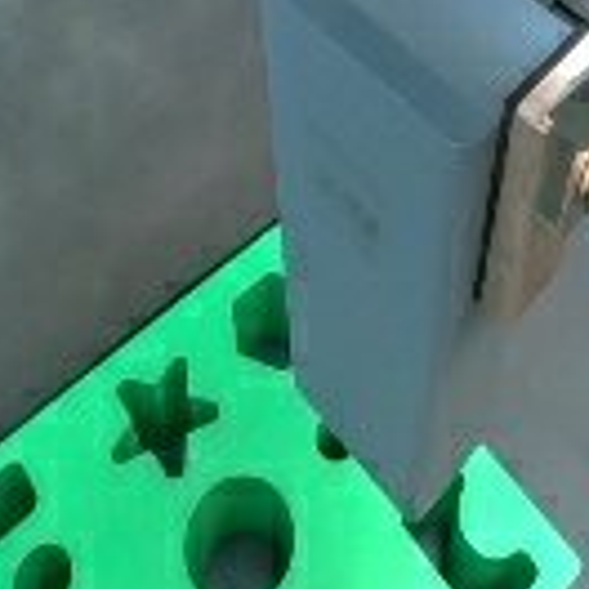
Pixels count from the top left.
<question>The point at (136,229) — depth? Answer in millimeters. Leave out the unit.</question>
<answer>455</answer>
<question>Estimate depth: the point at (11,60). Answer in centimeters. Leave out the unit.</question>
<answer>39.8</answer>
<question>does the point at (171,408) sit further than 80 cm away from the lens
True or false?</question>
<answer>False.</answer>
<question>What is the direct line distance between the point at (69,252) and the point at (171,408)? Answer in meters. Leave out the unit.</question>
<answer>0.101</answer>
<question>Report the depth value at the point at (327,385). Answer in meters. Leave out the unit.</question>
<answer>0.181</answer>
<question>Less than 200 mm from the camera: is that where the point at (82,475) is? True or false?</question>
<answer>False.</answer>
